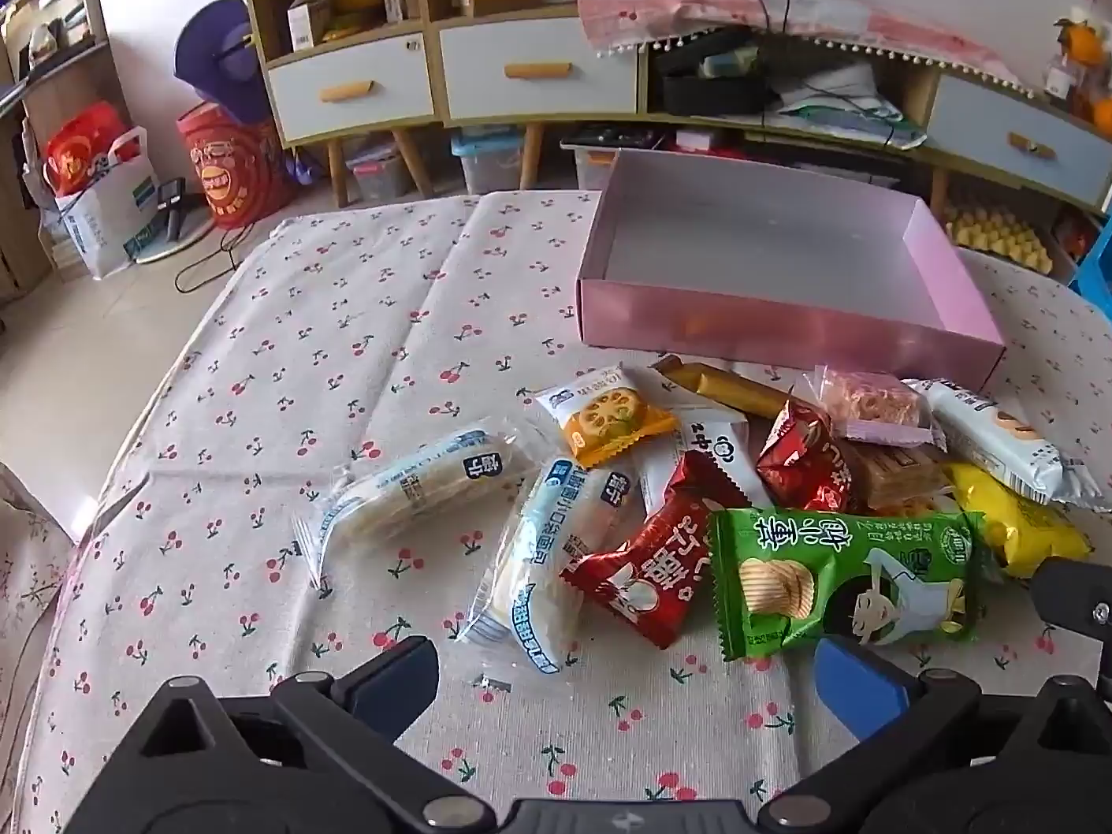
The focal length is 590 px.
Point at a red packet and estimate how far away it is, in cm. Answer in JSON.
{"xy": [645, 581], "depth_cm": 21.3}
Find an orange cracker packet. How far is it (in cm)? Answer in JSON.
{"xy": [601, 414], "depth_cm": 26.4}
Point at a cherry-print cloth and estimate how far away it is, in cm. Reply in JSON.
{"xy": [370, 332], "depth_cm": 33.3}
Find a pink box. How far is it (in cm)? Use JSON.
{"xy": [711, 257], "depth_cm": 37.9}
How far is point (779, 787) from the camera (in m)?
0.190
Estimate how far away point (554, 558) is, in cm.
22.0
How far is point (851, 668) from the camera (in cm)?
11.6
